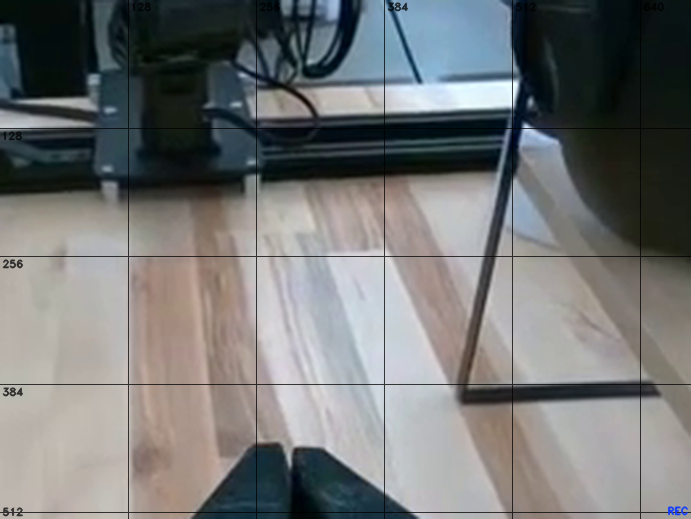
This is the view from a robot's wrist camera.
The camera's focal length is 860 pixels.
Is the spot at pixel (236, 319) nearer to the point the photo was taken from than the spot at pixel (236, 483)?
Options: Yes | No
No
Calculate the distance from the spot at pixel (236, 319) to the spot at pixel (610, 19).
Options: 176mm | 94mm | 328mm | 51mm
328mm
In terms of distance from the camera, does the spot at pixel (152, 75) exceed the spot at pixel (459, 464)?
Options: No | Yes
Yes
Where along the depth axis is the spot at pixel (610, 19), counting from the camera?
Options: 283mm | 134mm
283mm
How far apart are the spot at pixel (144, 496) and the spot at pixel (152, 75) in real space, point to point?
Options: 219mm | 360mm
360mm
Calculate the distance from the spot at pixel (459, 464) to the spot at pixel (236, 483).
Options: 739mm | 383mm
383mm
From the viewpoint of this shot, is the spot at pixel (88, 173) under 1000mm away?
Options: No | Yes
Yes
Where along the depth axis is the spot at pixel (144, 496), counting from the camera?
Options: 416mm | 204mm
416mm
